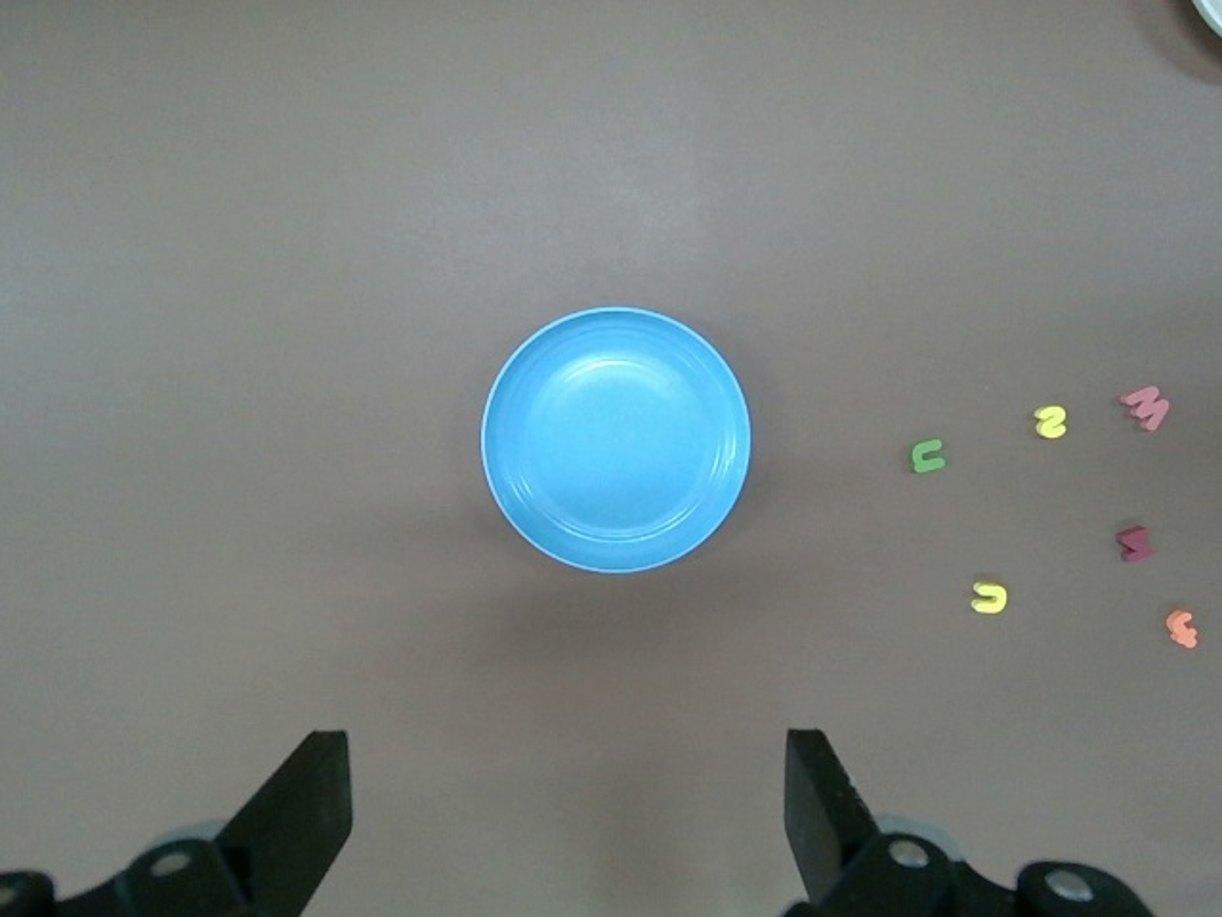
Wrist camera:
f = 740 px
the blue plate width: 19.6 centimeters
the blue plate camera depth: 56.2 centimeters
